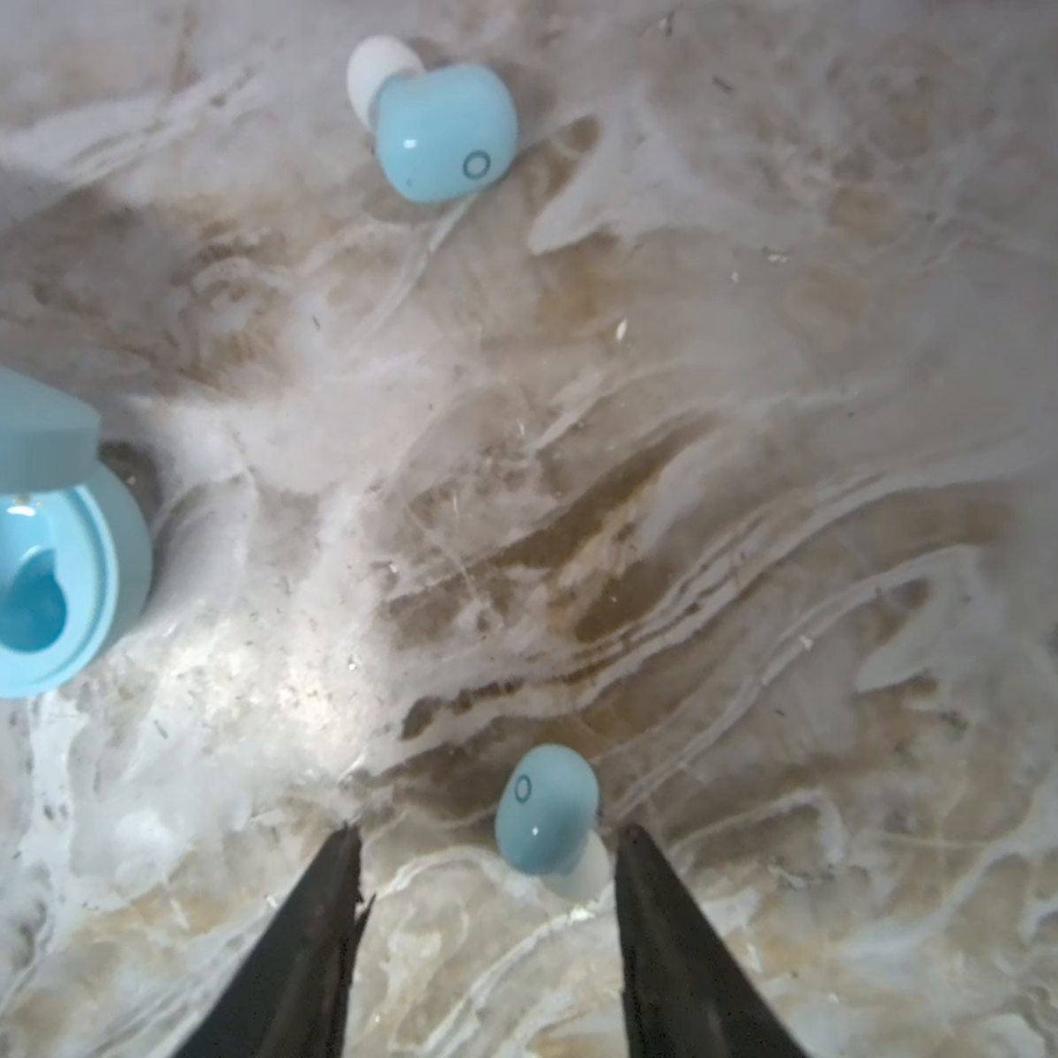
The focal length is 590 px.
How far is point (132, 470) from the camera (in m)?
0.107
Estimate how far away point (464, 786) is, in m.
0.113
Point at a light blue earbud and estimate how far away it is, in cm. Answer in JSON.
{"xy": [445, 119], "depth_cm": 8.6}
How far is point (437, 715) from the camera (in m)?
0.112
